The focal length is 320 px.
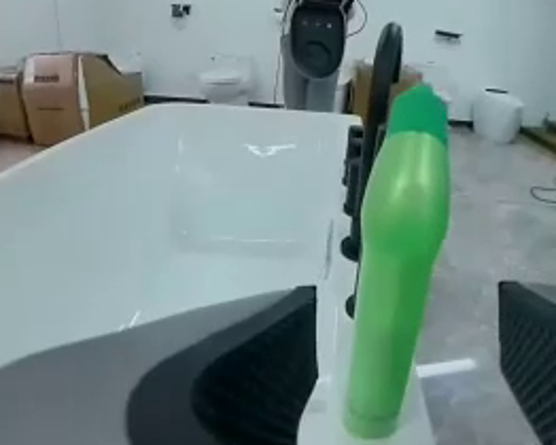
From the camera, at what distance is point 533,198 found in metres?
1.573

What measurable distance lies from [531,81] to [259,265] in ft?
11.417

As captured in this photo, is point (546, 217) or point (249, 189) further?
point (546, 217)

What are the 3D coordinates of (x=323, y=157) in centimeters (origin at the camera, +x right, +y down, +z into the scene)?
(14.2, -20.9, 104.9)

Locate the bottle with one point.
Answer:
(395,229)

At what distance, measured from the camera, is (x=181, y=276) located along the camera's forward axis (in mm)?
1036

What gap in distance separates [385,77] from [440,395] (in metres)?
0.802

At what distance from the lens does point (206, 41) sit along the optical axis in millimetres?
3072

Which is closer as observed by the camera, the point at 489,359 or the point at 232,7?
the point at 489,359

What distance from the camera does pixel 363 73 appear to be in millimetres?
2293

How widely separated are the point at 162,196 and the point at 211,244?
0.217 m

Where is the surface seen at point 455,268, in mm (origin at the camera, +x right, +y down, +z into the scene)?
(671, 211, 1156)

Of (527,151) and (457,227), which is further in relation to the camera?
(527,151)

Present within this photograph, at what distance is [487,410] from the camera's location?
0.668m

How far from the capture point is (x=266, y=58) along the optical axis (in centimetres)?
303.3

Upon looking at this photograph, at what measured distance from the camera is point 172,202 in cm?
111.0

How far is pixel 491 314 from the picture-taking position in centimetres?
92.1

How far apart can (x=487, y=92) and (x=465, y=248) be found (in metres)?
2.344
